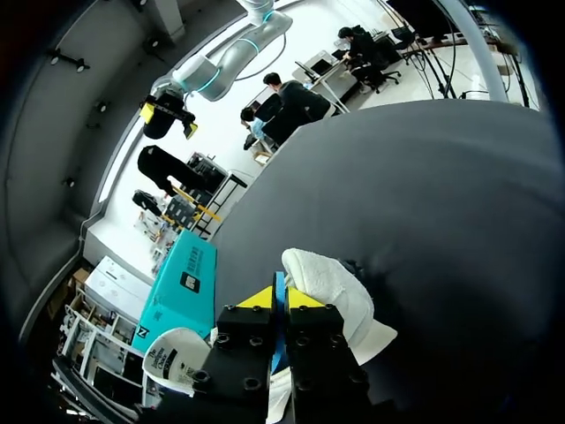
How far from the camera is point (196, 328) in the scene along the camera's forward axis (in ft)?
1.119

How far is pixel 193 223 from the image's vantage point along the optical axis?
8.680 feet

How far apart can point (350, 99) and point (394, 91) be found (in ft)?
4.092

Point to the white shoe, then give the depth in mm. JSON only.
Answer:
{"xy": [330, 283], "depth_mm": 101}

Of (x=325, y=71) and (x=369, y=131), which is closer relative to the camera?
(x=369, y=131)

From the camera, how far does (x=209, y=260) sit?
1.971 feet

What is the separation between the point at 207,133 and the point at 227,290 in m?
2.946

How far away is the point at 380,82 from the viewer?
7.386 feet

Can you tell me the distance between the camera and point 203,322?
351 mm

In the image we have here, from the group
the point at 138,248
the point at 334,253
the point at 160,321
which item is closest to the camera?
the point at 334,253

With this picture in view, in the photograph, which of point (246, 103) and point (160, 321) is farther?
point (246, 103)

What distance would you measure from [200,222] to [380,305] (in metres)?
3.363

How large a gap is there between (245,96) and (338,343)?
3348 millimetres

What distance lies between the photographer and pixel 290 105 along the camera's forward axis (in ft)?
4.984

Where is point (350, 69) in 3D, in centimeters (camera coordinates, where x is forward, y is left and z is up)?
(231.7, -121.3, 255.5)

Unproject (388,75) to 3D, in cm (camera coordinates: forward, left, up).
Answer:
(210.0, -185.1, 242.1)

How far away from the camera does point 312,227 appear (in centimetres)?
31.6

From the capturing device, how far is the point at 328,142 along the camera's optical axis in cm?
48.0
